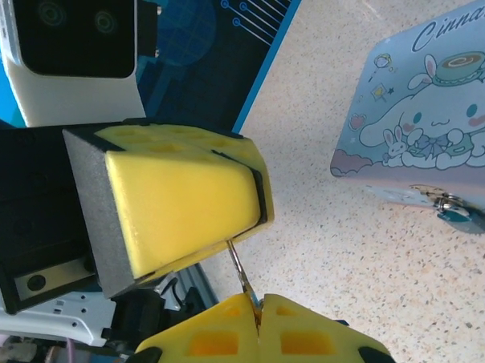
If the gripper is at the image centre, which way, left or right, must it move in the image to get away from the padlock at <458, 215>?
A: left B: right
A

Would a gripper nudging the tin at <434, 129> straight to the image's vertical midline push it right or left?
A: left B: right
A

